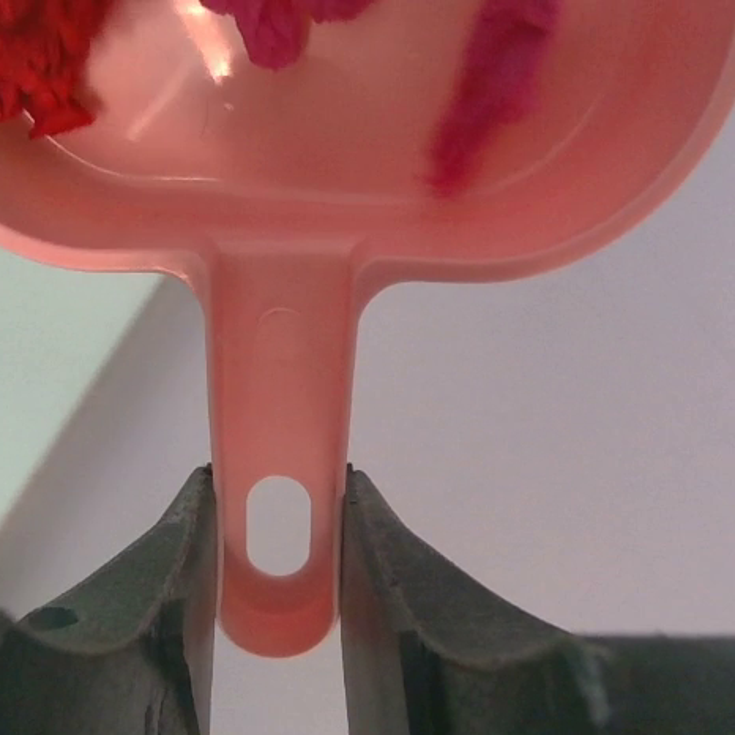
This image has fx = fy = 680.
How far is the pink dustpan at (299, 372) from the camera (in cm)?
14.1
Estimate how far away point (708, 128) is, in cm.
11.0
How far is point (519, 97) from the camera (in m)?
0.14
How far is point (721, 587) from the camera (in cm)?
36.1
